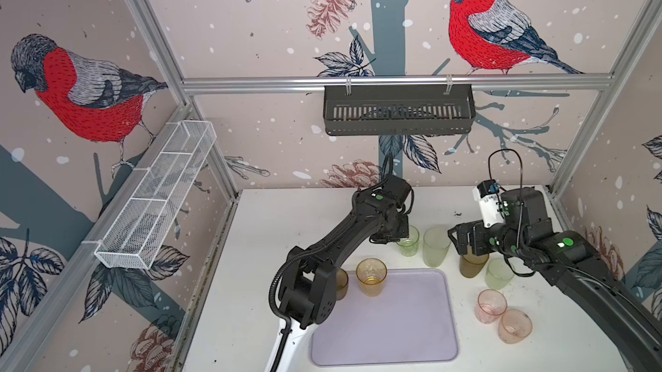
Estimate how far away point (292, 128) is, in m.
1.078
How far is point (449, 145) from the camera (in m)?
1.146
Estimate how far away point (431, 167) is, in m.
1.208
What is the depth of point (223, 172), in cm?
117.8
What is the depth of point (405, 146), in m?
1.146
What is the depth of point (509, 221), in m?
0.593
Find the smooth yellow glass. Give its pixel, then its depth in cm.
(371, 272), 98.1 cm
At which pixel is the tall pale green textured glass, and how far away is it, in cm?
(435, 246), 93.1 cm
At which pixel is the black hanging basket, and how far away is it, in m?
(423, 109), 1.077 m
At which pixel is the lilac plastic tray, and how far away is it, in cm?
(388, 316), 91.7 cm
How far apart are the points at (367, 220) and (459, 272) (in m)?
0.445
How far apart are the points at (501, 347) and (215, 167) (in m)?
1.042
